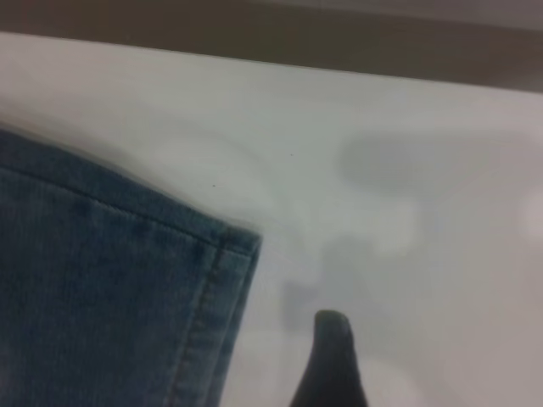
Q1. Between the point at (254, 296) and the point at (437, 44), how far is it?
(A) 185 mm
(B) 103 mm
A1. (A)

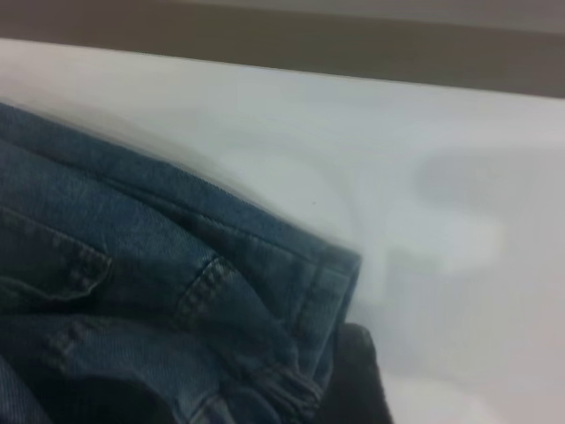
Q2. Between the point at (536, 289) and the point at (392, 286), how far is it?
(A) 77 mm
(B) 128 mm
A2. (A)

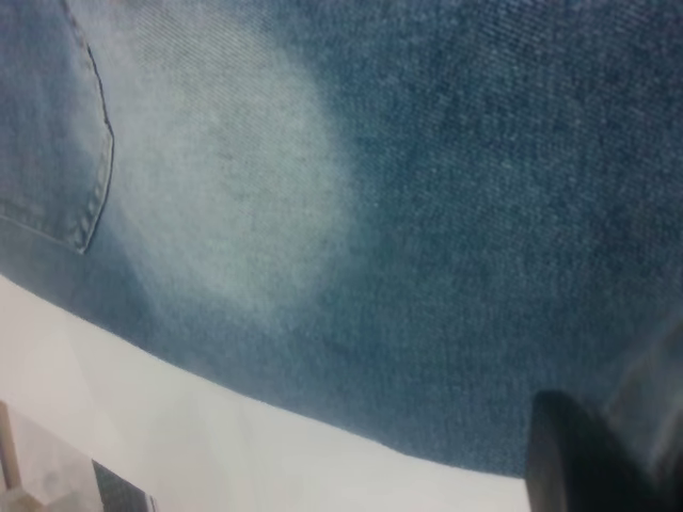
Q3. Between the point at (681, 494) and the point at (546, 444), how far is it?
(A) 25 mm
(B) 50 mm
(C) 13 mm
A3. (A)

